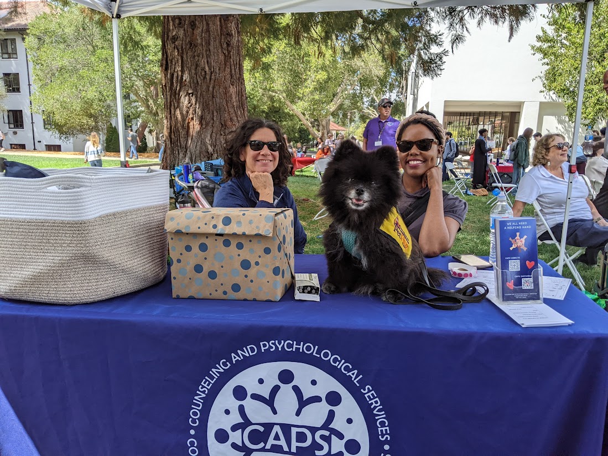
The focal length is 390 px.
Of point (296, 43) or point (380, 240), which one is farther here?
point (296, 43)

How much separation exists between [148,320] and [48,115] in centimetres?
3723

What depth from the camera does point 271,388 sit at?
140 cm

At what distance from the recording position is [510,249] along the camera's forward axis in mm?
1490

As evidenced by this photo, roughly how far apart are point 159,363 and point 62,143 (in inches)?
1537

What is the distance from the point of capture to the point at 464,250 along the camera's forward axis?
5500 millimetres

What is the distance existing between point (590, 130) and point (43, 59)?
35403mm

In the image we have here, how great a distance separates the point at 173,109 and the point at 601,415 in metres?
5.58

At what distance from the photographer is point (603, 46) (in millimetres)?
16156

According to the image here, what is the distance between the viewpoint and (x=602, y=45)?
53.2 ft

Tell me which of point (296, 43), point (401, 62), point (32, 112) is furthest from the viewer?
point (32, 112)

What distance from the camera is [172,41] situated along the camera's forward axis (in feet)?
17.0

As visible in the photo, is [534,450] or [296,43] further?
[296,43]

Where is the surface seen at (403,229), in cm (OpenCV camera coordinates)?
(40, 1, 158)

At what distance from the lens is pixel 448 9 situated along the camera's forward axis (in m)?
5.46

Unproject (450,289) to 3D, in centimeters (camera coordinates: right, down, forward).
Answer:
(64, 27, 171)

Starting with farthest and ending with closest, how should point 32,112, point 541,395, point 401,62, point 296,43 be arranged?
point 32,112, point 401,62, point 296,43, point 541,395

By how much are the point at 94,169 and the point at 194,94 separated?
3675mm

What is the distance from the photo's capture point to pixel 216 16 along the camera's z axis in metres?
5.06

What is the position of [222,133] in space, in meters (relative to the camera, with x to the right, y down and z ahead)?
(-1.15, -1.33, 5.50)

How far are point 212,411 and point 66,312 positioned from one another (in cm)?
65

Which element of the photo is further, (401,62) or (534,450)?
(401,62)

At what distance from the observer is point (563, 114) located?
2359cm
